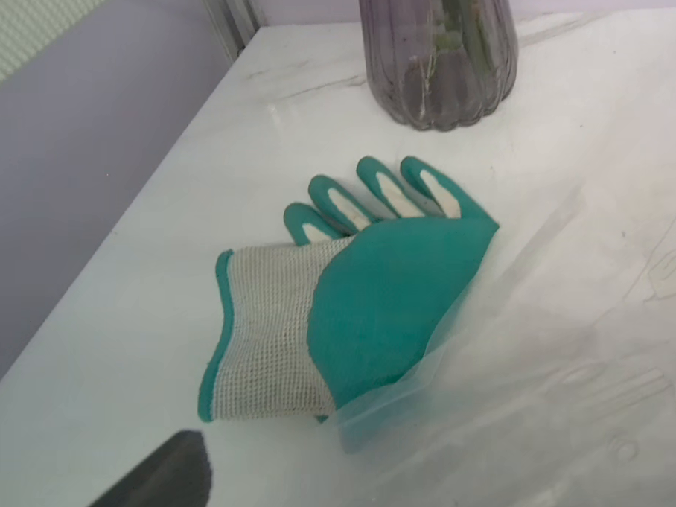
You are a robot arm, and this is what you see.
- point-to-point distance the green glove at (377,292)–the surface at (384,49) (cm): 14.6
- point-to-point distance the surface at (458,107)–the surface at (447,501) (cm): 20.6
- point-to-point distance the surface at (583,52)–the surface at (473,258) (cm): 18.8
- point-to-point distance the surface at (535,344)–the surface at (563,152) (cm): 11.8
